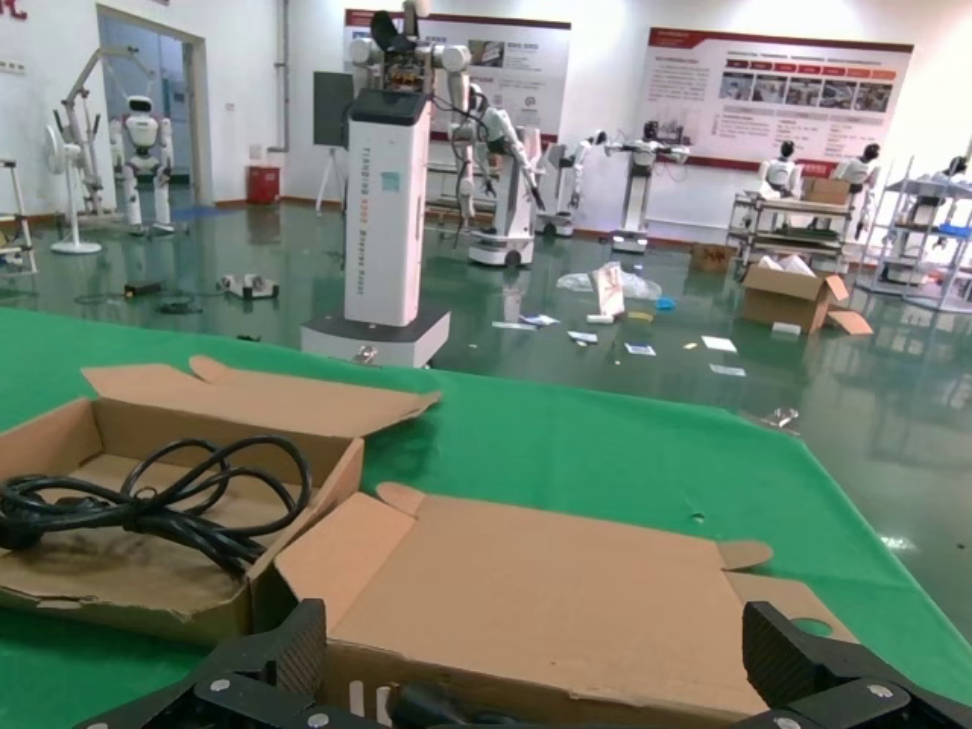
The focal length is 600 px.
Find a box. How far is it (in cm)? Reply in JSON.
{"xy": [116, 577], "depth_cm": 38.1}
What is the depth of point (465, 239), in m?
5.924
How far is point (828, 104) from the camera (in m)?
6.085
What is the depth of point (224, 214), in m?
6.689
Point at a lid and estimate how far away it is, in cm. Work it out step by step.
Position in the image: (254, 398)
Edges: (86, 369), (410, 418)
Apparent span = √((410 - 86)² + (418 - 369)²) = 328 px
True span ≈ 30.8 cm
Depth = focal length · true span / apparent span = 600 · 30.8 / 328 = 56.3 cm
